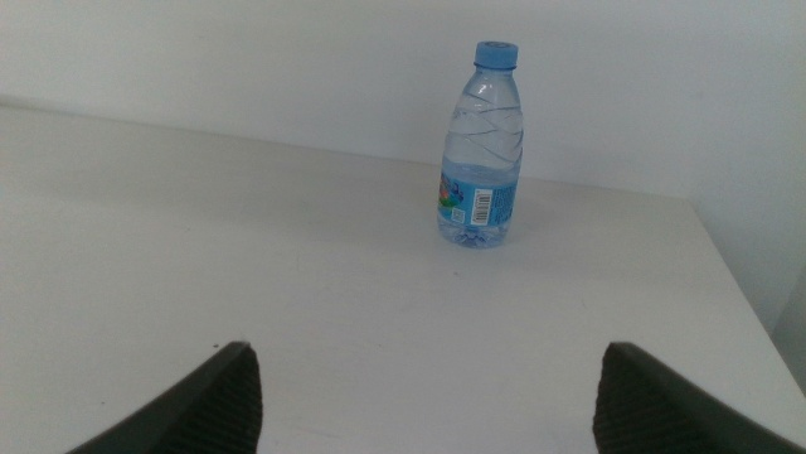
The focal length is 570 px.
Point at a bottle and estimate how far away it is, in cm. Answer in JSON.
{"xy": [482, 153], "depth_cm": 45.3}
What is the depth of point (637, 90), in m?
0.58
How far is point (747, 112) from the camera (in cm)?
56.9
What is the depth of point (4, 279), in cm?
40.6
